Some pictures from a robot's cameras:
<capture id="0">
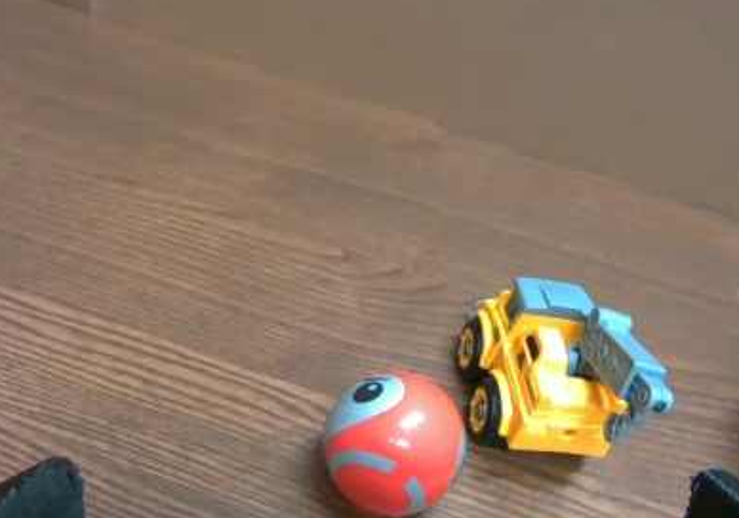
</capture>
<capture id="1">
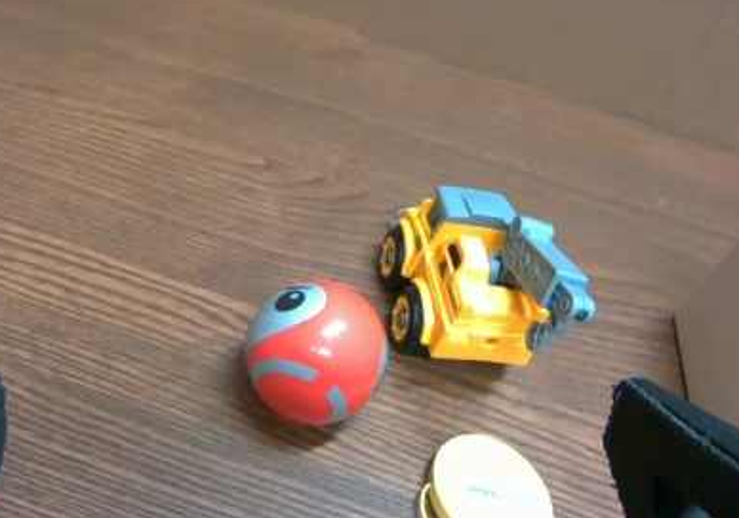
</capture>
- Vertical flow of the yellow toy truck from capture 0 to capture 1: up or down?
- up
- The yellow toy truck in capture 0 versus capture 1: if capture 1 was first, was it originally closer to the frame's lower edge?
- no
